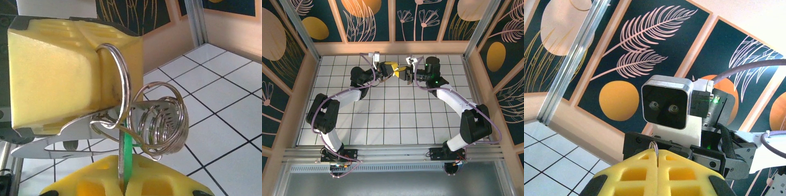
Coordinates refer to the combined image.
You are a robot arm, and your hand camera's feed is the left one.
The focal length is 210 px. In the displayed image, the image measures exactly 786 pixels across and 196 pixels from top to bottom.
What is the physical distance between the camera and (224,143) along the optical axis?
43.2 centimetres

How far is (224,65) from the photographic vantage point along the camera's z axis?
626mm

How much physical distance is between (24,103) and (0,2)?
0.16m

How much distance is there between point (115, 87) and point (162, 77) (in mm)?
640

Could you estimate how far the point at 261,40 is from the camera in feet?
1.86

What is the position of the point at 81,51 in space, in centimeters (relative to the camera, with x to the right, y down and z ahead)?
(-1.4, -1.3, 5.8)

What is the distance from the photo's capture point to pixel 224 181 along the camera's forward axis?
373mm

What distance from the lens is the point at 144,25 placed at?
2.379 feet

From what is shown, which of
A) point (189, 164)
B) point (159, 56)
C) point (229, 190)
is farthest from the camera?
point (159, 56)

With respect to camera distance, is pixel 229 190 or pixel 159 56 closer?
pixel 229 190

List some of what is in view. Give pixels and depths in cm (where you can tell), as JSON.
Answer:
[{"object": "green-headed key", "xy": [126, 160], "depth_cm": 7.4}, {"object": "flat silvery plate", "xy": [49, 143]}]

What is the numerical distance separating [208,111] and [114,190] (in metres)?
0.48

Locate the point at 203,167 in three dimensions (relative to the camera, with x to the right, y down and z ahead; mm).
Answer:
(134, 129, 406)

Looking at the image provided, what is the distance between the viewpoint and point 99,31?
0.09m

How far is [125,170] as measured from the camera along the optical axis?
7.4 centimetres

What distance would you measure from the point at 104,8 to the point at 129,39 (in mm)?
640

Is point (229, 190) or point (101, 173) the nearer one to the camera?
point (101, 173)

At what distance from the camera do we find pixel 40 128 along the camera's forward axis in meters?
0.07
